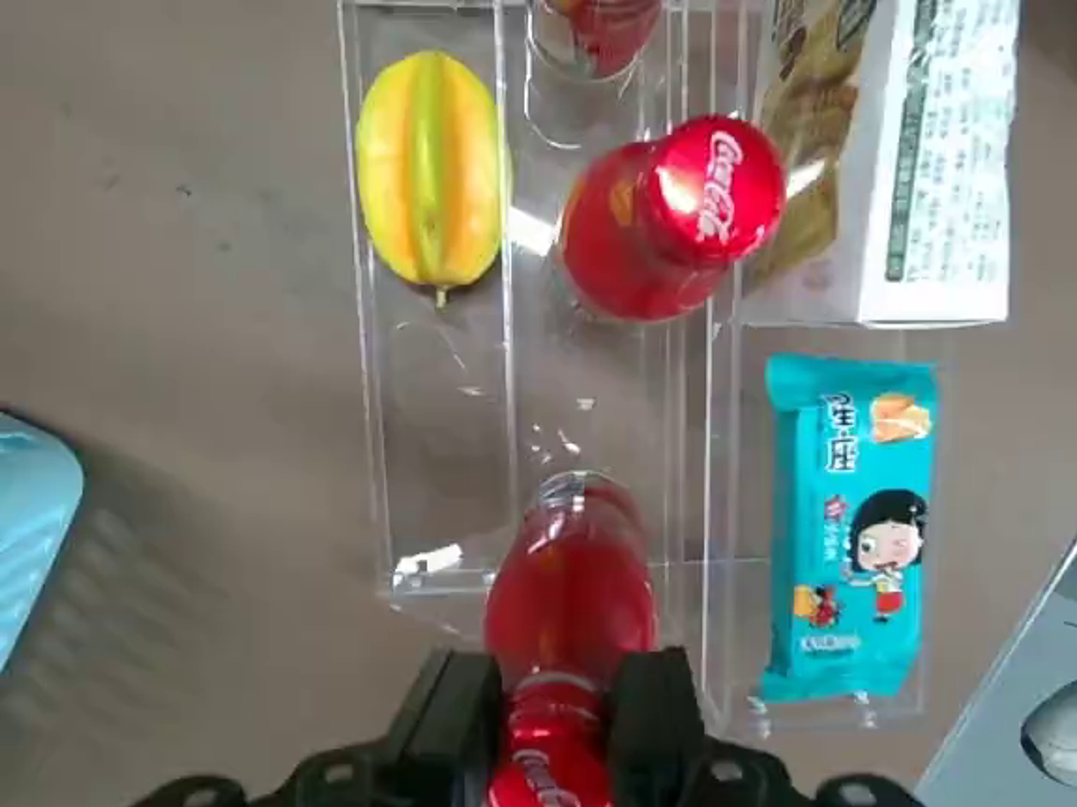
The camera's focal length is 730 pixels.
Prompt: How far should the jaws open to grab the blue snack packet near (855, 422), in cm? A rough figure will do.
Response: Approximately 5cm

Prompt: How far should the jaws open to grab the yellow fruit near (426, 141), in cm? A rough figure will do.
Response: Approximately 7cm

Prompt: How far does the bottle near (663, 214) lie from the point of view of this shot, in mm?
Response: Approximately 141mm

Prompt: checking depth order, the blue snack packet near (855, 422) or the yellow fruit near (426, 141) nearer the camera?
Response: The blue snack packet

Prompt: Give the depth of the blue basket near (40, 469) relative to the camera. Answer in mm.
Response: Approximately 343mm

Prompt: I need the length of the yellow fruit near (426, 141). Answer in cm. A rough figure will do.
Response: Approximately 10cm

